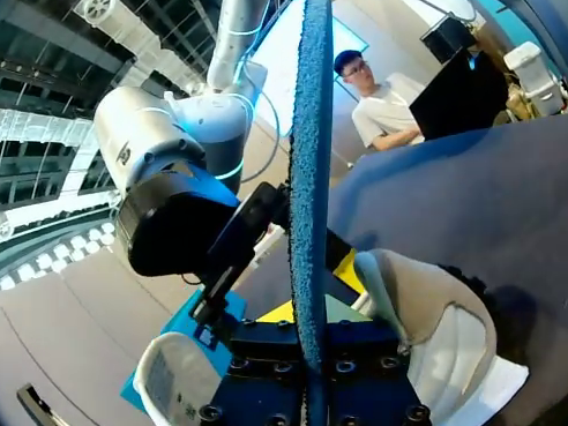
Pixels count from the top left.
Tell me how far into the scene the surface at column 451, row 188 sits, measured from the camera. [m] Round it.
Maybe 0.28 metres.

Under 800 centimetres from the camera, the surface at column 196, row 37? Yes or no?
yes

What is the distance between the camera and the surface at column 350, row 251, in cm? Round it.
Roughly 15 centimetres from the viewpoint.

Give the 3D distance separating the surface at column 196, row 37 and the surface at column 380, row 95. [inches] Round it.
About 203 inches, straight-line.

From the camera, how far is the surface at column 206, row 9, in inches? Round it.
148 inches.

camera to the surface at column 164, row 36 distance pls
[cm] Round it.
The surface at column 164, row 36 sits about 369 centimetres away.

